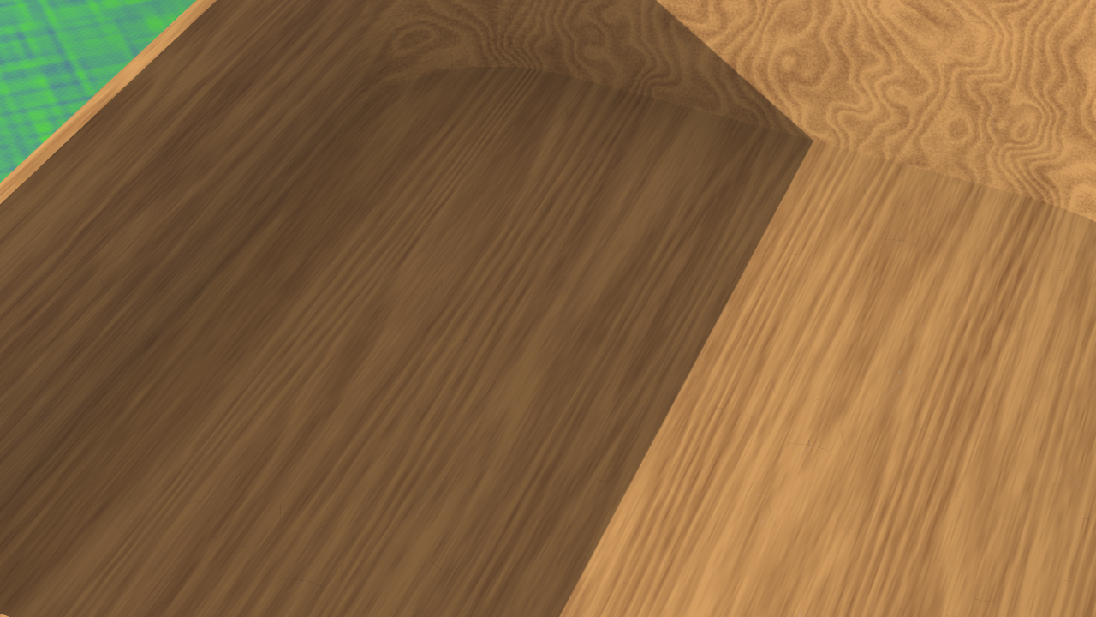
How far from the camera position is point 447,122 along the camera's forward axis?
44.6cm

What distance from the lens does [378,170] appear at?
1.412 feet

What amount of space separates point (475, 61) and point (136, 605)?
17.5 cm

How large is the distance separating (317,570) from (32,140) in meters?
0.144

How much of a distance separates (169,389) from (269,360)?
20mm

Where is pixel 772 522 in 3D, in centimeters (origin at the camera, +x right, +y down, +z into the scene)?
(3.9, 3.7, 35.6)

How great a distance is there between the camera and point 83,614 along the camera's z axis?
0.331m

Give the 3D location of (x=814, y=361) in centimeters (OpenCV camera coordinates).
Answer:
(5.1, 1.0, 39.0)

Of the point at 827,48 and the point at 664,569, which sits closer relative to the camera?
the point at 664,569

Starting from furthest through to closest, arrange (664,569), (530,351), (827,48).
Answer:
(827,48) → (530,351) → (664,569)

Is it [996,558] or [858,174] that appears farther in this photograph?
[858,174]

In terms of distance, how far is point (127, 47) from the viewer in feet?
1.534

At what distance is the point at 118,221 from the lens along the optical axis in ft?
1.164

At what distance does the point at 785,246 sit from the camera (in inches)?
16.46

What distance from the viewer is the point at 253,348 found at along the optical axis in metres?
0.384

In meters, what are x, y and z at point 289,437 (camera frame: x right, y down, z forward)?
(-0.046, 0.023, 0.366)

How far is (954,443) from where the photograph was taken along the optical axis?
0.375m

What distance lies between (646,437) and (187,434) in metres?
0.083

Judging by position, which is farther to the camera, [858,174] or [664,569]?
[858,174]

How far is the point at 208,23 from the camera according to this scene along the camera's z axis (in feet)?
1.201

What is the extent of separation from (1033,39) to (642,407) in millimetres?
115

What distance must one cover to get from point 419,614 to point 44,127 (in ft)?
0.539

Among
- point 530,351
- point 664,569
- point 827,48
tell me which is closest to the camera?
point 664,569
